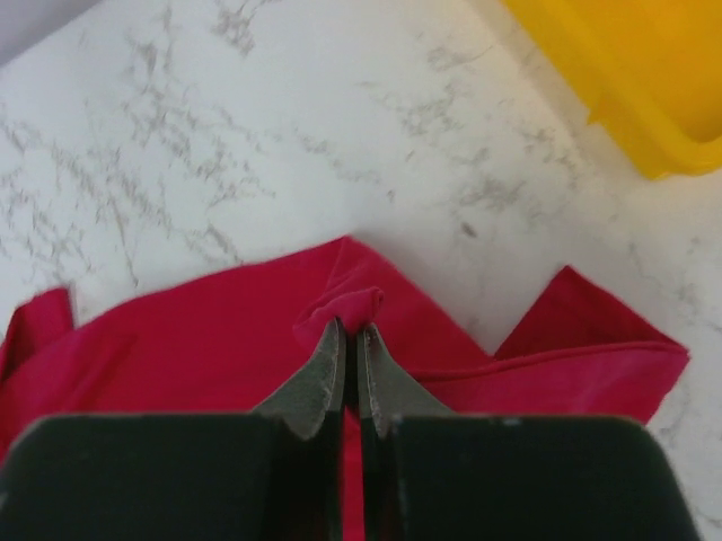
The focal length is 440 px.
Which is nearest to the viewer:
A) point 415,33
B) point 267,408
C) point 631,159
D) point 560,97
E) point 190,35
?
point 267,408

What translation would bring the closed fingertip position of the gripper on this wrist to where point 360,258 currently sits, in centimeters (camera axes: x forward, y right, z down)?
(13.1, 0.3, -2.9)

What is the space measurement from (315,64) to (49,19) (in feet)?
0.900

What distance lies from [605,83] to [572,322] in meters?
0.123

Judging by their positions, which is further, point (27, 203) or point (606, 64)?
point (27, 203)

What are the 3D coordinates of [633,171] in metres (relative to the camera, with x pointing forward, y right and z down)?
(0.254, 0.160, -0.058)

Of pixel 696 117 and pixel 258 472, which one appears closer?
pixel 258 472

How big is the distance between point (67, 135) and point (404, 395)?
1.376 feet

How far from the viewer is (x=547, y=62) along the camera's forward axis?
278 millimetres

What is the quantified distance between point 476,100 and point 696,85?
0.402 feet

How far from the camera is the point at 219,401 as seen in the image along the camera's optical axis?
289mm

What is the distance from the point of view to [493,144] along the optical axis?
27.8 cm

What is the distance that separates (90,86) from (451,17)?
310 mm

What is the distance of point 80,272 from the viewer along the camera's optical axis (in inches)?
13.77

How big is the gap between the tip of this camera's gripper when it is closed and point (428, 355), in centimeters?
11.7

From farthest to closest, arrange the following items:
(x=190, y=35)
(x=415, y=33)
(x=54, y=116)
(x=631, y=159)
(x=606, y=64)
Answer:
(x=54, y=116), (x=190, y=35), (x=415, y=33), (x=631, y=159), (x=606, y=64)

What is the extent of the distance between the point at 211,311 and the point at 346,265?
0.330ft

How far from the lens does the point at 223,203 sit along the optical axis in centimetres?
32.5

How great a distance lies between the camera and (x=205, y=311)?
303 millimetres

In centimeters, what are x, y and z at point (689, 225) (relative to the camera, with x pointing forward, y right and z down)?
(24.1, 18.3, -2.5)

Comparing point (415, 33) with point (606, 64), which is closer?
point (606, 64)

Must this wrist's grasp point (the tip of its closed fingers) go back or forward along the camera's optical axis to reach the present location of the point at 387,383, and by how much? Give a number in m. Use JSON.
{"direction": "back", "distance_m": 0.056}

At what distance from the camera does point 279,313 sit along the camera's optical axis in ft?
0.943

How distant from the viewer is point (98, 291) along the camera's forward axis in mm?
342

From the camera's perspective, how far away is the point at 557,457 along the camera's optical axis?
0.105 feet

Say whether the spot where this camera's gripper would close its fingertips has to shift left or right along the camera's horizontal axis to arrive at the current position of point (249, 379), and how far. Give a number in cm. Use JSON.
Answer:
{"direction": "left", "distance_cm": 6.9}

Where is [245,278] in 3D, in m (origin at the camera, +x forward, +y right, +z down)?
(0.300, -0.077, 0.005)
